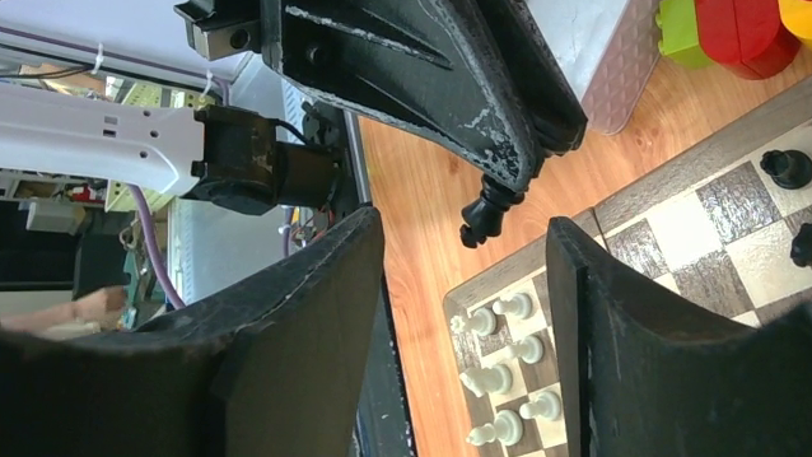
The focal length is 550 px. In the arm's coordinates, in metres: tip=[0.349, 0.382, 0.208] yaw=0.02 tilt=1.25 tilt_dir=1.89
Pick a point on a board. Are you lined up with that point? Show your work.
Board: at (701, 223)
Spot straight below the gripper: (475, 223)
Gap right in the image: about 0.000 m
Gap up in the image: about 0.016 m
Image right, in the arm's axes = (cos(yaw), sin(yaw)) = (cos(0.02), sin(0.02)) = (1.000, 0.020)
Image up, in the arm's axes = (-sin(yaw), cos(yaw)) = (-0.020, 1.000)
Move = gap right * image right + gap up * image up = 0.000 * (1.000, 0.020) + 0.016 * (-0.020, 1.000) = (0.000, 0.016) m
New position = tip + move = (0.349, 0.382) + (0.000, 0.016) = (0.349, 0.398) m
Length of the move = sqrt(0.000^2 + 0.016^2) = 0.016 m
Lined up (within 0.02 m)? 0.016 < 0.02, so yes
